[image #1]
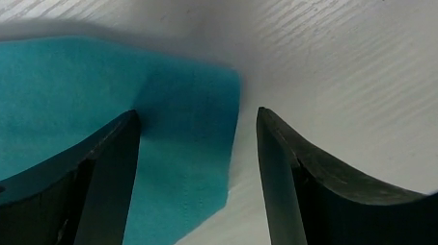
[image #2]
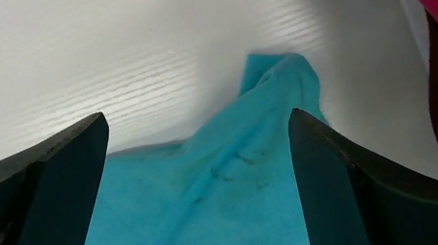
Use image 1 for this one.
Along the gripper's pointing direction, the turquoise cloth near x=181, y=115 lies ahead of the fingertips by 0.7 centimeters.
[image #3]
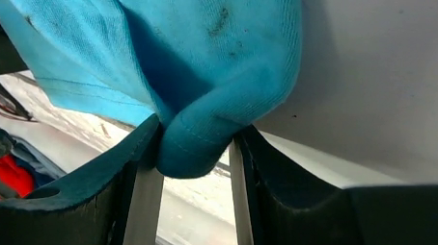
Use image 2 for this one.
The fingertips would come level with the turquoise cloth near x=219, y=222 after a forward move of 0.7 centimeters.
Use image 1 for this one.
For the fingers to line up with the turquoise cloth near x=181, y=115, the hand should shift 0.7 centimeters to the left.
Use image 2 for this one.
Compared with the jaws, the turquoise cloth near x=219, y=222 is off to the right.
